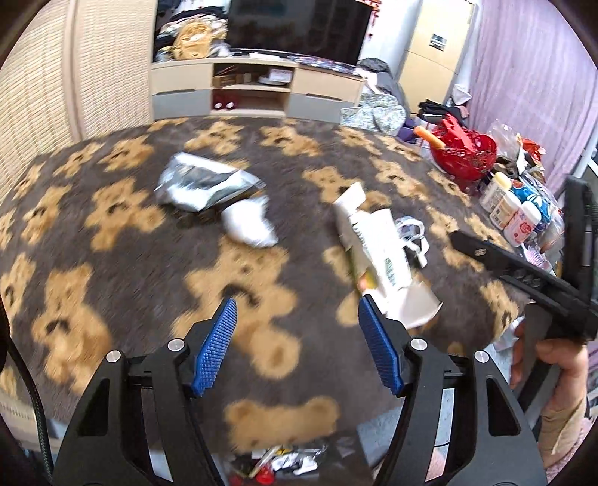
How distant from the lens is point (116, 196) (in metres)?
0.226

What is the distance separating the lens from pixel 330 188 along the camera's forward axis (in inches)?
12.29

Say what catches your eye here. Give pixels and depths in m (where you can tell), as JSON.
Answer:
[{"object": "bin", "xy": [283, 464]}, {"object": "silver foil bag", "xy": [202, 184], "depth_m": 0.211}, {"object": "crumpled white tissue", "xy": [248, 222], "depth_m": 0.206}]

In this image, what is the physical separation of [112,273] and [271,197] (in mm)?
200

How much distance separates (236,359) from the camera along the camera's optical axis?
0.148m

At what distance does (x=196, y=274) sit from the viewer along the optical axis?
0.615 ft

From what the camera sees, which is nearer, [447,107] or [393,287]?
[393,287]

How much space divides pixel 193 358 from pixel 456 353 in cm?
23.7

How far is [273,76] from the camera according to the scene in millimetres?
1192

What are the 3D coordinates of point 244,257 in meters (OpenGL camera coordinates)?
(-0.052, -0.015, -0.211)

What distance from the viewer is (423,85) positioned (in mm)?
1364

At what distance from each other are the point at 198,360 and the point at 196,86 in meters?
1.527

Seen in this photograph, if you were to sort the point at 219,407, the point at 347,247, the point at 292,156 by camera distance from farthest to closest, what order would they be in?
the point at 292,156 → the point at 347,247 → the point at 219,407

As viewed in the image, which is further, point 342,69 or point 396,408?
point 342,69

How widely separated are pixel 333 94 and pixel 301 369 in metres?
1.598

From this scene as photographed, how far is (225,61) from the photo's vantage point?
3.370 feet

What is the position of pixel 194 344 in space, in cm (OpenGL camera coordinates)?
(-4.0, -3.9, -7.4)

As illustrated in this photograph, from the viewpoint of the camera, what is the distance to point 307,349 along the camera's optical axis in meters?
0.165
